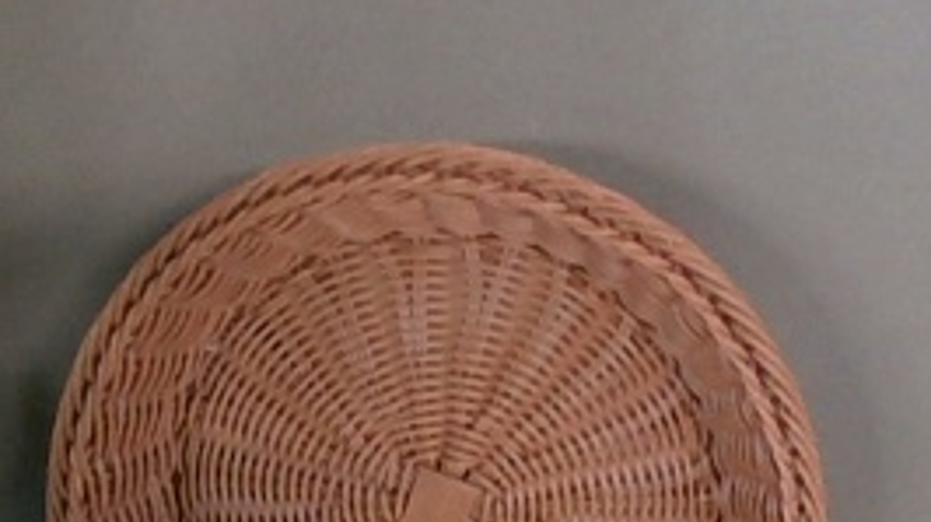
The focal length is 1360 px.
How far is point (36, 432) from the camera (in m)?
0.566
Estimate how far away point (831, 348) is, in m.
0.536
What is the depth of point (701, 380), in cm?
51.2
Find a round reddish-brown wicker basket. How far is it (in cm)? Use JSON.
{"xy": [439, 481], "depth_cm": 54.9}
